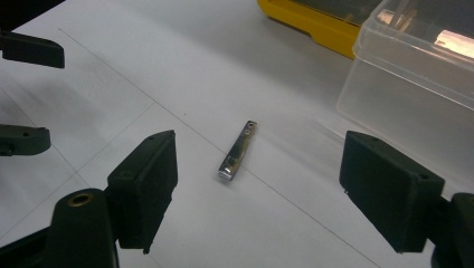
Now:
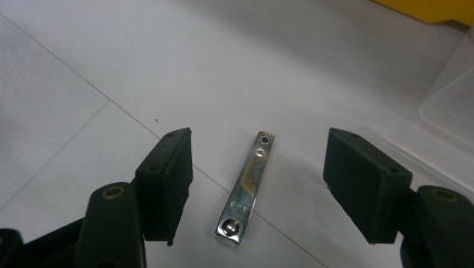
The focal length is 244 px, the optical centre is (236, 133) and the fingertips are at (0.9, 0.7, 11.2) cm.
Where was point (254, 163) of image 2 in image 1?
[243, 137]
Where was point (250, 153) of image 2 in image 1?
[242, 133]
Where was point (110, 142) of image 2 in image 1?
[155, 126]
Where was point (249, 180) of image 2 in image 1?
[240, 145]
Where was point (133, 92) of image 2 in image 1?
[171, 97]
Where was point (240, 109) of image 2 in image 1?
[237, 108]
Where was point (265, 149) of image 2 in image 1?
[250, 129]
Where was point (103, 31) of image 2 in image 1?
[152, 61]
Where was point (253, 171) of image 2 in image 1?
[243, 142]
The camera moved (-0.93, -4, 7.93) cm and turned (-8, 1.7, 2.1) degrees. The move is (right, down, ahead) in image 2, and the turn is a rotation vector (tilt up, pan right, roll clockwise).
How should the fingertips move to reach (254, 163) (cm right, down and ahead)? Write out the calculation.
In image 1: (243, 137)
Lens distortion: small
With the camera's turn undone = (243, 137) rotated by (8, -1.7, -2.1) degrees = (235, 103)
Parallax in y = 103 - 163 = -60 px
Pixels from centre = 103 - 133 = -30 px
Depth = (focal length × move down - pixels from centre × move ahead) / parallax = (244 × (-4) - (-30) × 7.93) / (-60) = (-976 - (-237.9)) / (-60) = -738.1 / (-60) = 12.3 cm
Right of the camera = (x - centre x) × depth / focal length = (254 - 236) × 12.3 / 244 = 0.9 cm
Down from the camera = (y - centre y) × depth / focal length = (163 - 133) × 12.3 / 244 = 1.5 cm
Offset = (right, down, depth) - fingertips = (0.9, 1.5, 12.3) - (0.9, 0.7, 11.2) = (0.0, 0.8, 1.1) cm
Between the fingers? maybe
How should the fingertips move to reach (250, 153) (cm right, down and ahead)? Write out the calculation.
In image 1: (242, 133)
Lens distortion: small
With the camera's turn undone = (242, 133) rotated by (8, -1.7, -2.1) degrees = (234, 99)
Parallax in y = 99 - 153 = -54 px
Pixels from centre = 99 - 133 = -34 px
Depth = (focal length × move down - pixels from centre × move ahead) / parallax = (244 × (-4) - (-34) × 7.93) / (-54) = (-976 - (-269.62)) / (-54) = -706.38 / (-54) = 13.1 cm
Right of the camera = (x - centre x) × depth / focal length = (250 - 236) × 13.1 / 244 = 0.8 cm
Down from the camera = (y - centre y) × depth / focal length = (153 - 133) × 13.1 / 244 = 1.1 cm
Offset = (right, down, depth) - fingertips = (0.8, 1.1, 13.1) - (0.9, 0.7, 11.2) = (-0.1, 0.4, 1.9) cm
Between the fingers? no
